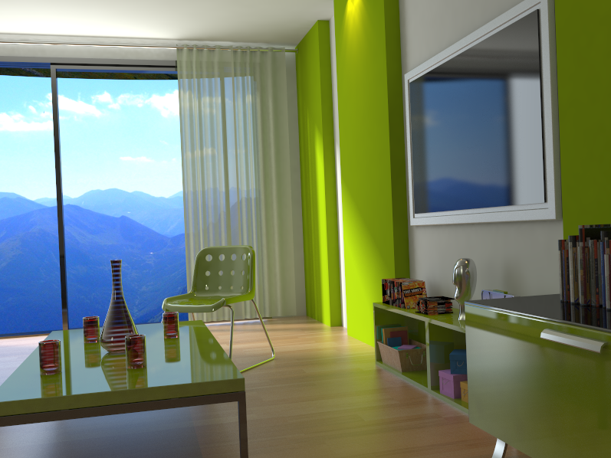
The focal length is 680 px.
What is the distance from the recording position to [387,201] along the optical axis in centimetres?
436

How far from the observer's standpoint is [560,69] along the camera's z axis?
2.51 m

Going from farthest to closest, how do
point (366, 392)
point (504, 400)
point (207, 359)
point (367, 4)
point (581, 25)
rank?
point (367, 4) → point (366, 392) → point (207, 359) → point (581, 25) → point (504, 400)

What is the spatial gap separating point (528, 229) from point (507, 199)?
0.60 ft

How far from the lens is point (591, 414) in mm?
1600

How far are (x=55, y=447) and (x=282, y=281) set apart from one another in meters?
3.83

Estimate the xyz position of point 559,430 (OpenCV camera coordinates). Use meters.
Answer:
(0.66, 0.52, 1.73)

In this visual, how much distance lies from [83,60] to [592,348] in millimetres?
5685

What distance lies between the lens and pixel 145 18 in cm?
567

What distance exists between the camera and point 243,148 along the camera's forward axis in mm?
6434

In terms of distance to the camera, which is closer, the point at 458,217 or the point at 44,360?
the point at 44,360

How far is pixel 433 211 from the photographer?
12.6ft

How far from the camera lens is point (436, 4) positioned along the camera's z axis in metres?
3.77

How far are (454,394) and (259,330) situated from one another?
114 inches

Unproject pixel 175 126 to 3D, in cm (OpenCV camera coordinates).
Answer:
(-235, -186, 1249)

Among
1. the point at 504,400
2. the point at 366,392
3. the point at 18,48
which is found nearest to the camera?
the point at 504,400

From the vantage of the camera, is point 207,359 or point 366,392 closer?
point 207,359

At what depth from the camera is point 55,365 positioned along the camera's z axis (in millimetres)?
2539

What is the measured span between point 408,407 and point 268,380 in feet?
3.25

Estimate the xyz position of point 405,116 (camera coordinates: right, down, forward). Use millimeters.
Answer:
(630, -714, 4283)

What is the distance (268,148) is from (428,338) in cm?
358

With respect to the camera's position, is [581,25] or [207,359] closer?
[581,25]

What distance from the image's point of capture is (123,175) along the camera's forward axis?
1232cm
